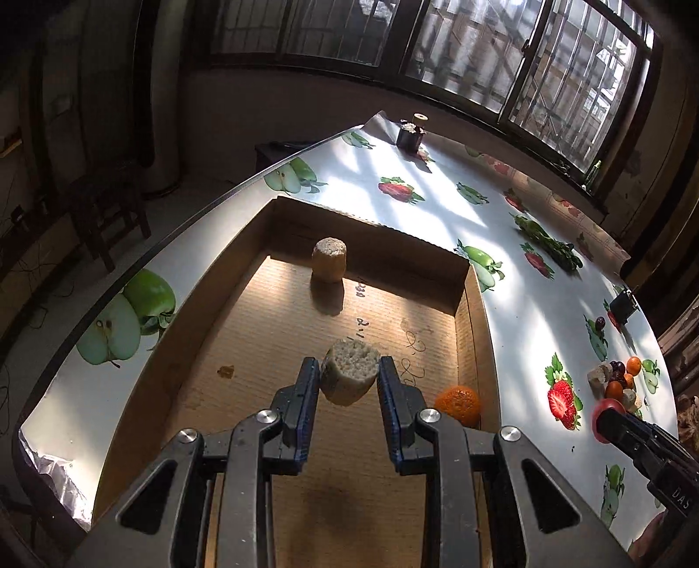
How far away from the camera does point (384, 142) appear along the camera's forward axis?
1.807 feet

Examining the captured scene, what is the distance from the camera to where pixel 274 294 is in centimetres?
20.5

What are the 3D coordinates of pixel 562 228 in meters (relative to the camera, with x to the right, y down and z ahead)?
(0.568, -0.176, 0.531)

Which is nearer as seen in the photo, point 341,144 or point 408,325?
point 408,325

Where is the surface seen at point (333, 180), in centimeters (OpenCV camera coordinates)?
(-2.1, -16.1, 35.6)

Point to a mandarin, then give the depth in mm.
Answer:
(458, 403), 152 mm

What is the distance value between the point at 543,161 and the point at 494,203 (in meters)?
0.878

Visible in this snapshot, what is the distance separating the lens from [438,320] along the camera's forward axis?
22.8 cm

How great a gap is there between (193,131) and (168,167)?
291 millimetres

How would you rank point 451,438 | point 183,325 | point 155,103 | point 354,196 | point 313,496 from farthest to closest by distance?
point 155,103 > point 354,196 > point 183,325 > point 313,496 > point 451,438

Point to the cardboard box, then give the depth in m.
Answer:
(473, 306), 0.221 m

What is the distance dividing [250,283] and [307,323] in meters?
0.059

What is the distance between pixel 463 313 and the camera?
0.229 m

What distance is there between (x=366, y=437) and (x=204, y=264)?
0.586 ft

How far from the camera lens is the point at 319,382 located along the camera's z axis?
4.54 inches

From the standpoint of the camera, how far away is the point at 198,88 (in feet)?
3.610

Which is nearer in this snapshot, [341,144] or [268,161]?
[341,144]

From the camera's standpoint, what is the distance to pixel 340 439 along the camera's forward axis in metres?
0.146

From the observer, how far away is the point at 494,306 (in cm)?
26.3
